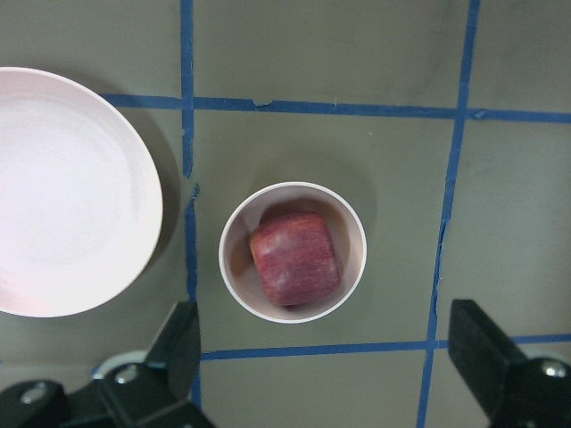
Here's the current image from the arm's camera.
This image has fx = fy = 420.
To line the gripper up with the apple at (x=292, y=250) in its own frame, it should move 15 millimeters to the left and 23 millimeters down.
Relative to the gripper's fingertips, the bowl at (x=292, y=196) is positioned 17 millimeters to the left, 10 millimeters up and 209 millimeters forward.
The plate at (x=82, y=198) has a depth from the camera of 346 millimeters.
